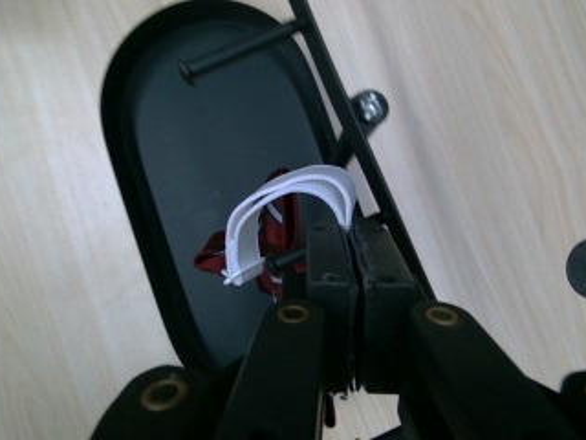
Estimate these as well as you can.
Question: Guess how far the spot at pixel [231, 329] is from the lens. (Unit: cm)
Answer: Around 30.4 centimeters.

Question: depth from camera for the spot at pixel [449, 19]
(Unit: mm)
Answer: Around 316 millimeters.

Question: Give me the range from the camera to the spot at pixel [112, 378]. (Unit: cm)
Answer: Around 30.4 centimeters.

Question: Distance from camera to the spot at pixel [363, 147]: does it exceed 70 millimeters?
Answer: Yes.

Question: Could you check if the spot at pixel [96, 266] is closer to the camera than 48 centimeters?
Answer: Yes.

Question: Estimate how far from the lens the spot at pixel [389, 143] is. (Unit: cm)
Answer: Around 31.2 centimeters.

